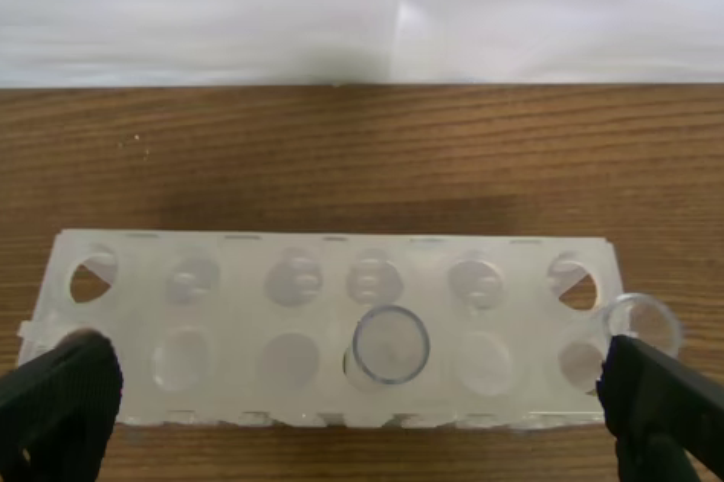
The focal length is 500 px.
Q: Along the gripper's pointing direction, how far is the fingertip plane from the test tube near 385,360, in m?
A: 0.032 metres
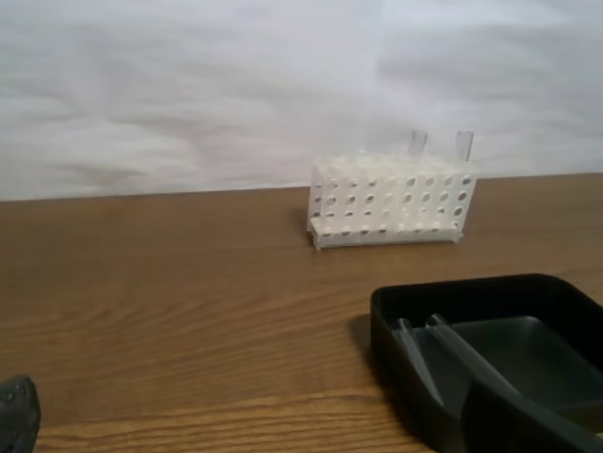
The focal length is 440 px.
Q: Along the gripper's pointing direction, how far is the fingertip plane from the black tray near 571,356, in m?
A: 0.210 metres
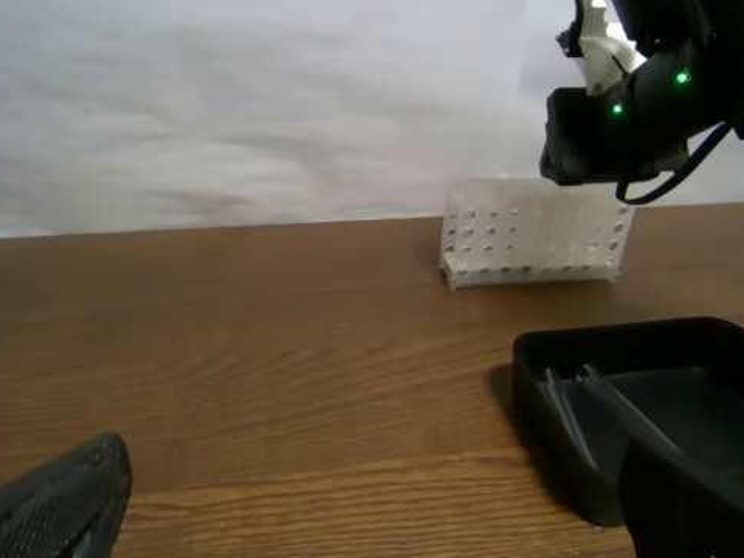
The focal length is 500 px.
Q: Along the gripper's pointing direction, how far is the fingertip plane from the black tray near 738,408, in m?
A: 0.214 metres
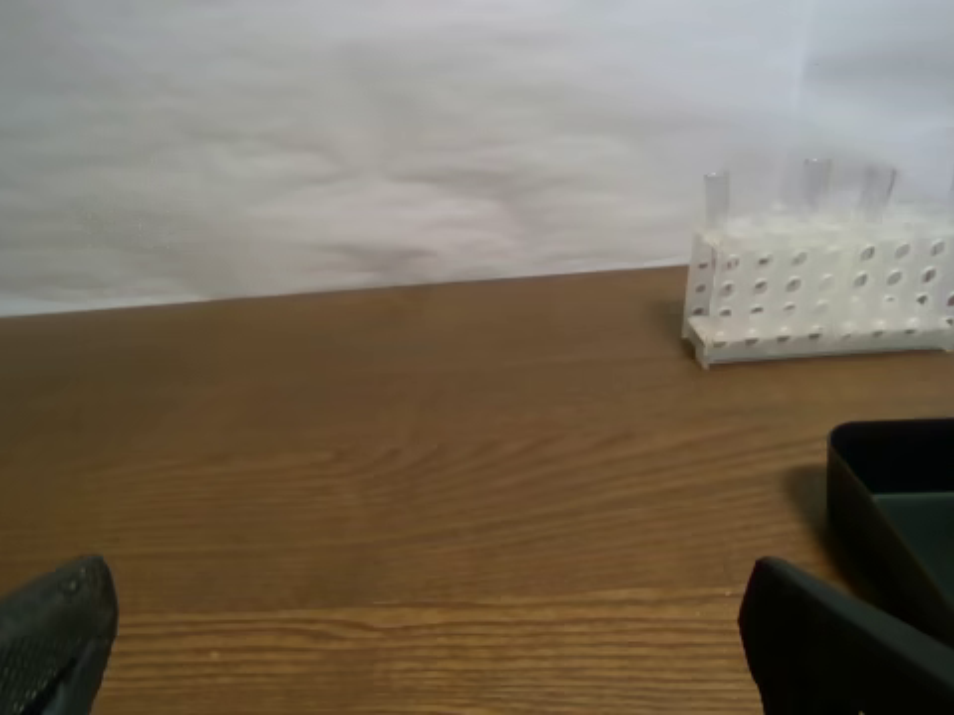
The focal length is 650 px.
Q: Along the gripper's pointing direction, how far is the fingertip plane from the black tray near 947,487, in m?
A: 0.203 metres
